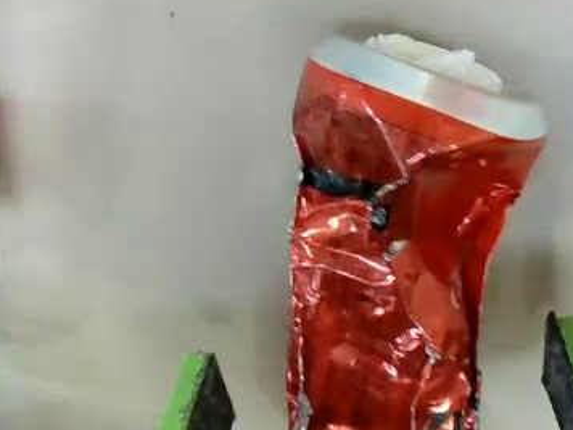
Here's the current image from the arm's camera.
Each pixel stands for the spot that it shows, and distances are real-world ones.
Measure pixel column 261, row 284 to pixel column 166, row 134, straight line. 0.049 metres.
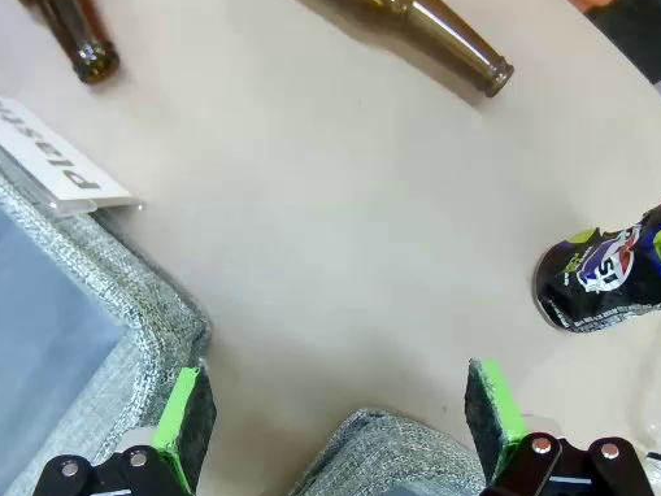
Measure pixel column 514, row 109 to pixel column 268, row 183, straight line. 0.171 metres.
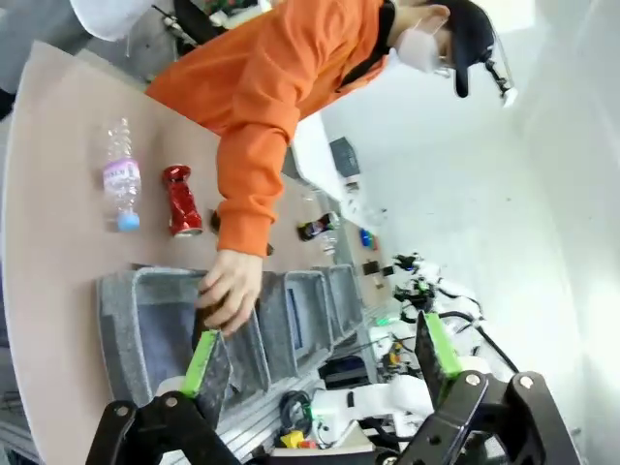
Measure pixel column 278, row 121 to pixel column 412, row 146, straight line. 3.514 metres.
